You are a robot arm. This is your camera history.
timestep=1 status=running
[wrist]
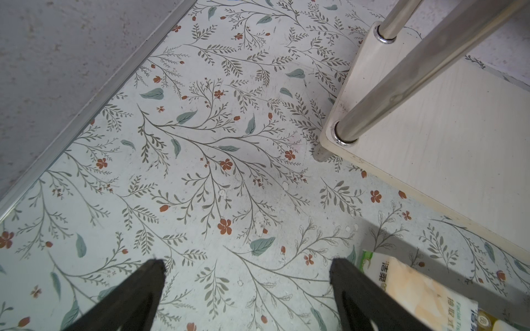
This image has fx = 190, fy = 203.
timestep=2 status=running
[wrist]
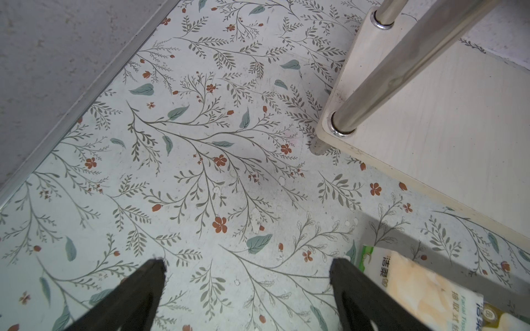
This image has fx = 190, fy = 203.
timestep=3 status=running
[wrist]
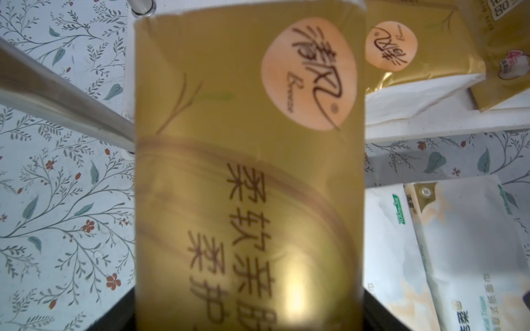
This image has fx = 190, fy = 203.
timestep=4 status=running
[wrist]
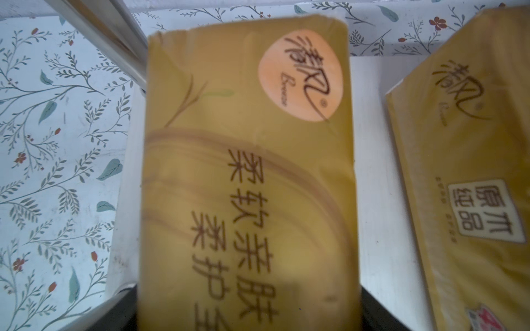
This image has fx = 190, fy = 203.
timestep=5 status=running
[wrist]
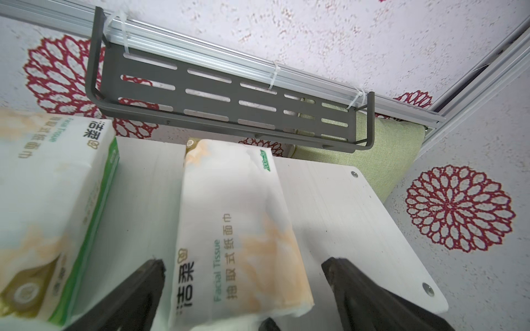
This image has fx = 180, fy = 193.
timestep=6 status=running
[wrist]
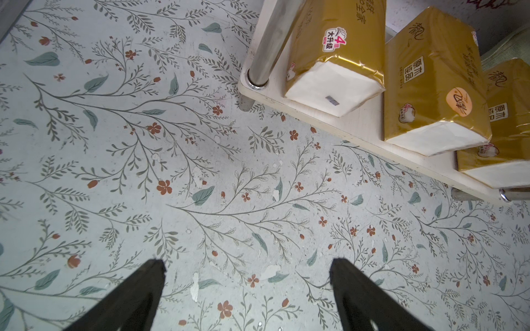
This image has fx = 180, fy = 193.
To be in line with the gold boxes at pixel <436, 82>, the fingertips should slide 20.9 cm right.
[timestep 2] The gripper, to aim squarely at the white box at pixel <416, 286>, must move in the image down.
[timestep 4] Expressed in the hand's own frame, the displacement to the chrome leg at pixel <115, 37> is 7.9 cm left, 10.1 cm up and 6.4 cm forward.
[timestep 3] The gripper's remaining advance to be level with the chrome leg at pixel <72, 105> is 5.7 cm.
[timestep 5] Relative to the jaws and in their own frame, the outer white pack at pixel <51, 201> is 11.4 cm left, 2.3 cm up and 2.3 cm forward.
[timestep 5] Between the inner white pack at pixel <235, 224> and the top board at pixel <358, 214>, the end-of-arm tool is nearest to the inner white pack.
